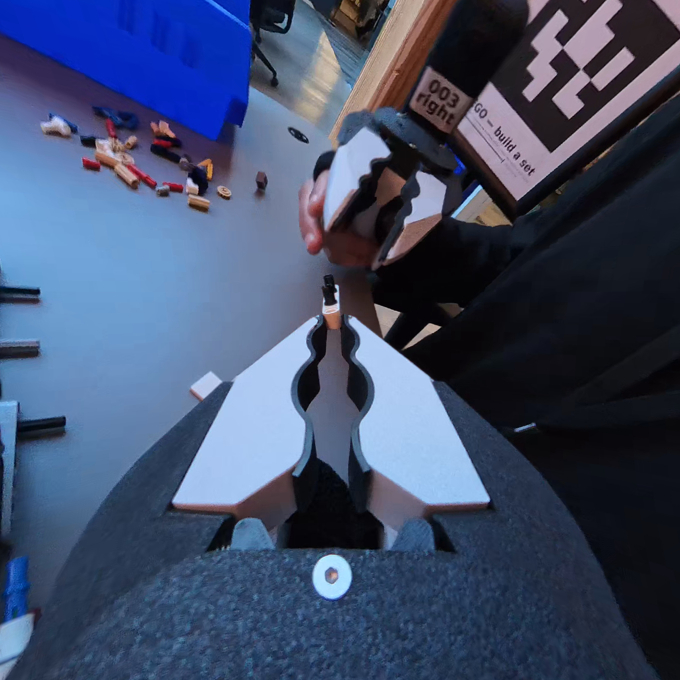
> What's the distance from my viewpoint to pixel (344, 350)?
about 13.3 centimeters
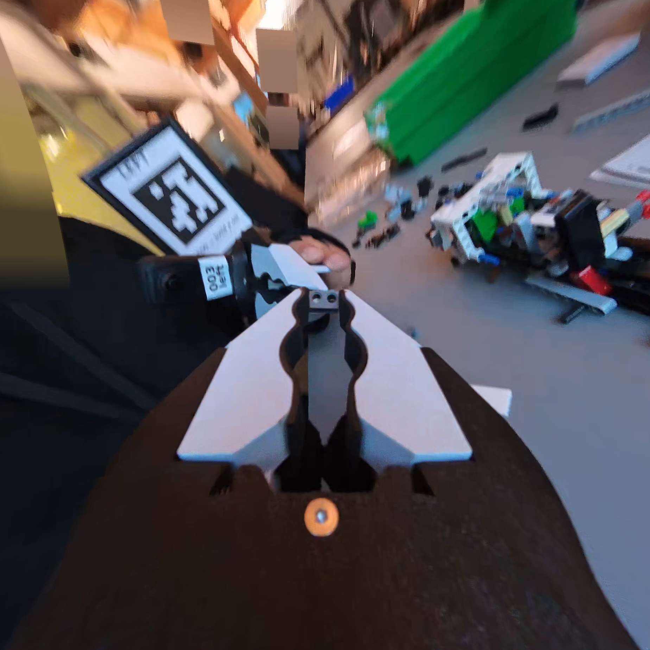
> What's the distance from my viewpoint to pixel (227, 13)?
about 490.8 centimeters
